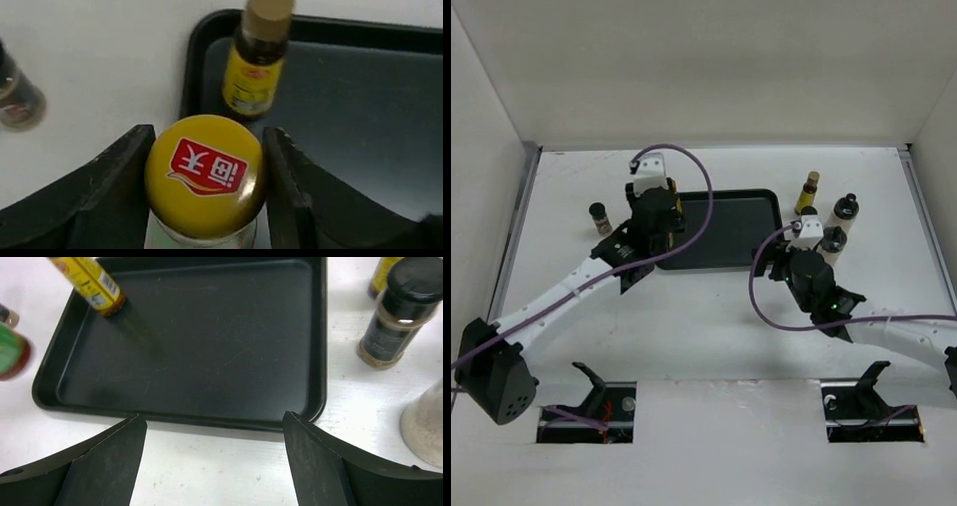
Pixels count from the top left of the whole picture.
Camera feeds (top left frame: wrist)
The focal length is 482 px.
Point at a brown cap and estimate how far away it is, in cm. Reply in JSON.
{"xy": [270, 7], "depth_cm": 27.5}
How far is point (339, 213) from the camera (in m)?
0.08
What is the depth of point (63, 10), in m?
0.44
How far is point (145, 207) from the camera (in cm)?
12.4
